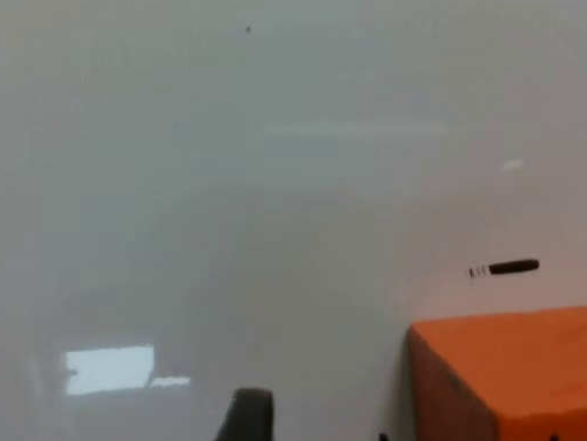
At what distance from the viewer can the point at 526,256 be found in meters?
0.140

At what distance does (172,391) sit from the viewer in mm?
137

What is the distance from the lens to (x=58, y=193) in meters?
0.133

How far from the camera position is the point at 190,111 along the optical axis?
0.133 metres

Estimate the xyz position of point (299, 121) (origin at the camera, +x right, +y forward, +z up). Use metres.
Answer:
(0.001, 0.135, 0.019)

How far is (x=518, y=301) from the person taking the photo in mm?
140

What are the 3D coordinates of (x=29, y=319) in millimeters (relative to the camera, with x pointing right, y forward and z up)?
(-51, 134, -19)

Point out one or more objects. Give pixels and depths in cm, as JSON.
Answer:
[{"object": "cube", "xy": [531, 406], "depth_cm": 9.0}]

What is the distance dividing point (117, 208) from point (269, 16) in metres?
0.046

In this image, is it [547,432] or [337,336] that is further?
[337,336]

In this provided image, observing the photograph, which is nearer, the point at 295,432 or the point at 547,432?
the point at 547,432

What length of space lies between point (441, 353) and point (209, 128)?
5.9 cm

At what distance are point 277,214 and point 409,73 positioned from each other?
3.6 cm

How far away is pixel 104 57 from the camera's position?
0.432ft

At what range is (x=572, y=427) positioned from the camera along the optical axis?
88 mm

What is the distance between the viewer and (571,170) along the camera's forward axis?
0.139m

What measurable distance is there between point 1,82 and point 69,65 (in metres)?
0.013
